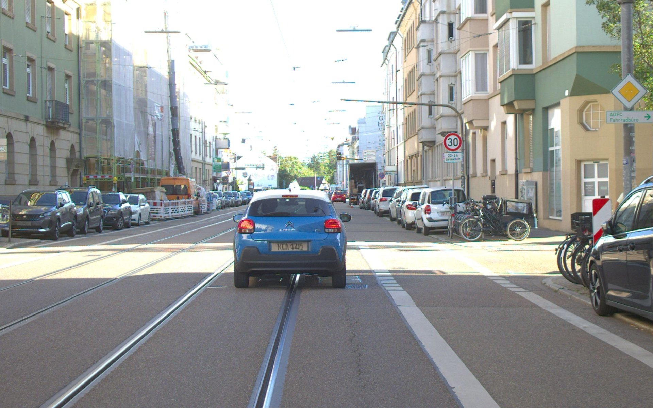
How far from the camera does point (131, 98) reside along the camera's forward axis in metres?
63.5

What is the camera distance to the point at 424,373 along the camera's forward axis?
9.69m

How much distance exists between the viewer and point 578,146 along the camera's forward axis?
112 feet

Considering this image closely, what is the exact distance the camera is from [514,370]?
9981mm

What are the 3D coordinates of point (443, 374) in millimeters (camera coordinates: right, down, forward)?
(982, 1427, 9597)

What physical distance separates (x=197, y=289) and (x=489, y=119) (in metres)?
33.9

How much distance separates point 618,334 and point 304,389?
4.96 metres

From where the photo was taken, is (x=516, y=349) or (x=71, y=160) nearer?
(x=516, y=349)

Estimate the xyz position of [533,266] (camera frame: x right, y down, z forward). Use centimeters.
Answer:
(398, 127, 2217)

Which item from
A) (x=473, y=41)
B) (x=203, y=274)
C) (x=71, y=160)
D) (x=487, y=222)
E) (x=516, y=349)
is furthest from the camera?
(x=71, y=160)

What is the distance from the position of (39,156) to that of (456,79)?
74.3ft

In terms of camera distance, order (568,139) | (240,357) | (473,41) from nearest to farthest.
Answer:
(240,357) → (568,139) → (473,41)

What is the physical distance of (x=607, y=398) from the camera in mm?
8649

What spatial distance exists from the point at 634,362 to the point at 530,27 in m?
30.0

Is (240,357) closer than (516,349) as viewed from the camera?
Yes

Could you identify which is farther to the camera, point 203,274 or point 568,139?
point 568,139

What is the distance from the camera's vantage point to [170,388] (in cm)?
892

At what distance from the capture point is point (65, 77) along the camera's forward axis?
5631 centimetres

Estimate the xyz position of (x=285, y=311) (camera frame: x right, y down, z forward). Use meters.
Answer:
(-0.48, 1.37, 14.36)

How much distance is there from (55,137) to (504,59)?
2075cm

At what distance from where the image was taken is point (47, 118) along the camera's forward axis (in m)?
52.1

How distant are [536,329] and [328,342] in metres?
2.57

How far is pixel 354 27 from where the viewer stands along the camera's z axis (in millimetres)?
53625
